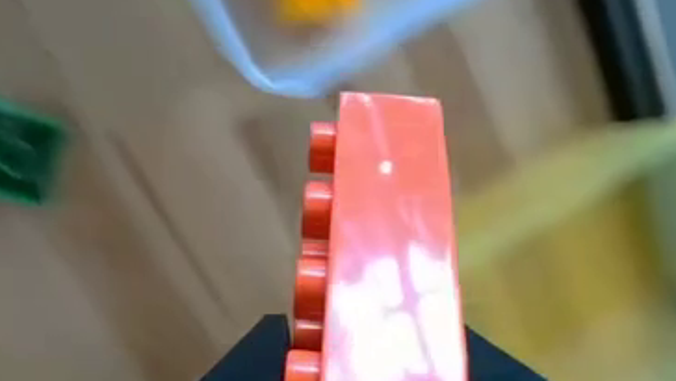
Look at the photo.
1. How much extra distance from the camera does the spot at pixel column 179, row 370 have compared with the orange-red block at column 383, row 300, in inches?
7.3 inches.
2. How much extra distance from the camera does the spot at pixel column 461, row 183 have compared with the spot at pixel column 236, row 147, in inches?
1.9 inches.
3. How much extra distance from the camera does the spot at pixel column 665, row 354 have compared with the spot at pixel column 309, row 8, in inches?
3.2 inches.
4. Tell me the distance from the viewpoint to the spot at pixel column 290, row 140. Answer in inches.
10.8 inches.
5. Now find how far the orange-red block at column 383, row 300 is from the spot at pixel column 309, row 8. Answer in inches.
7.3 inches.
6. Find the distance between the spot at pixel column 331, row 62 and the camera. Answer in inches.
10.9 inches.
